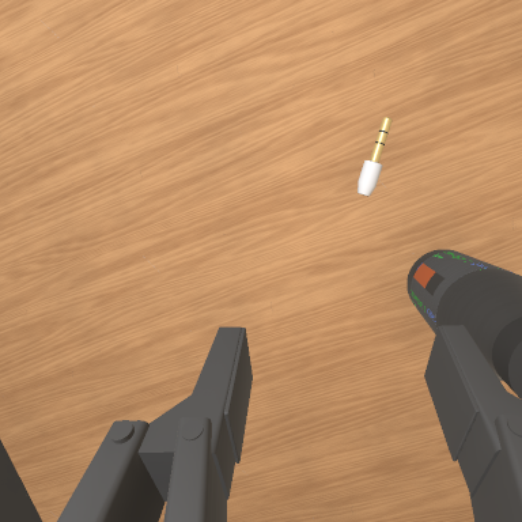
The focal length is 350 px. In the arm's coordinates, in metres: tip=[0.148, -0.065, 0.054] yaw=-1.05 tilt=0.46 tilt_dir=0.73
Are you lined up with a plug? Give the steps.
Plug: at (373, 167)
Going straight down, the gripper lands at: (341, 271)
Error right in the image ≈ 0.020 m
Error up in the image ≈ 0.071 m
Image right, in the arm's axes = (cos(yaw), sin(yaw)) = (cos(-1.05), sin(-1.05)) = (0.498, -0.867)
Image up, in the arm's axes = (-sin(yaw), cos(yaw)) = (0.867, 0.498)
Move = error right × image right + error up × image up = 0.020 × (0.498, -0.867) + 0.071 × (0.867, 0.498) = (0.072, 0.018) m
Target = tip + move = (0.148, -0.065) + (0.072, 0.018) = (0.220, -0.047) m
Distance to move = √(0.072² + 0.018²) = 0.074 m
Lined up (within 0.02 m)? 0.074 ≥ 0.02, so no
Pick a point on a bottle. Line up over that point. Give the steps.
Bottle: at (509, 328)
Going straight down, the gripper lands at: (341, 271)
Error right in the image ≈ 0.061 m
Error up in the image ≈ 0.002 m
Image right, in the arm's axes = (cos(yaw), sin(yaw)) = (cos(-1.05), sin(-1.05)) = (0.498, -0.867)
Image up, in the arm's axes = (-sin(yaw), cos(yaw)) = (0.867, 0.498)
Move = error right × image right + error up × image up = 0.061 × (0.498, -0.867) + 0.002 × (0.867, 0.498) = (0.032, -0.052) m
Target = tip + move = (0.148, -0.065) + (0.032, -0.052) = (0.180, -0.117) m
Distance to move = √(0.032² + (-0.052)²) = 0.061 m
Lined up already (within 0.02 m)? 0.061 ≥ 0.02, so no
